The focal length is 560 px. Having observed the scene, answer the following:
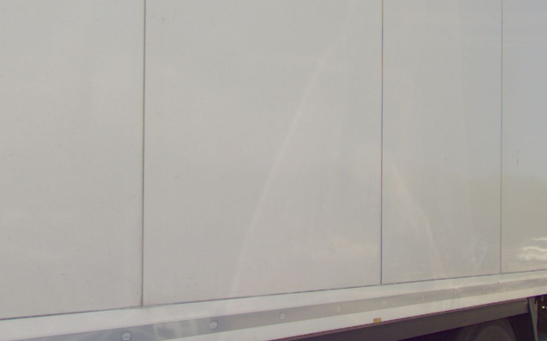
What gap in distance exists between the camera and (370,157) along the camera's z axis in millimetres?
2283

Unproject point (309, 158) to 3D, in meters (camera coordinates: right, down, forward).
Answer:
(0.12, -0.04, 1.87)

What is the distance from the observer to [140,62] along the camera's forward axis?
133 centimetres

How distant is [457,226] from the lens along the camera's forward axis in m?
2.95

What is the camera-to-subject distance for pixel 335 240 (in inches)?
81.6

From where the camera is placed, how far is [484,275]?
3103 mm

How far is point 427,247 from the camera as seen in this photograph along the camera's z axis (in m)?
2.71

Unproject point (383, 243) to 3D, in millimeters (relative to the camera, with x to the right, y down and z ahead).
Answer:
(474, 308, 2455)

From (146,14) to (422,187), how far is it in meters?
1.74

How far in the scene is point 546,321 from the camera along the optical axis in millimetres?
6075

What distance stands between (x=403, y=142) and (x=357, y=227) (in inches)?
19.4

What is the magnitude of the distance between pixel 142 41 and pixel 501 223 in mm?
2584

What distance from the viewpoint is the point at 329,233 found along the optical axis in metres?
1.89

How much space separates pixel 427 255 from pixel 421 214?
0.65ft

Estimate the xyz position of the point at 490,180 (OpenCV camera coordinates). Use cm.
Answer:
(118, 6, 320)

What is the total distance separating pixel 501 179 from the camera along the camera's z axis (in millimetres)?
3305

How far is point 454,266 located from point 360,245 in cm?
93
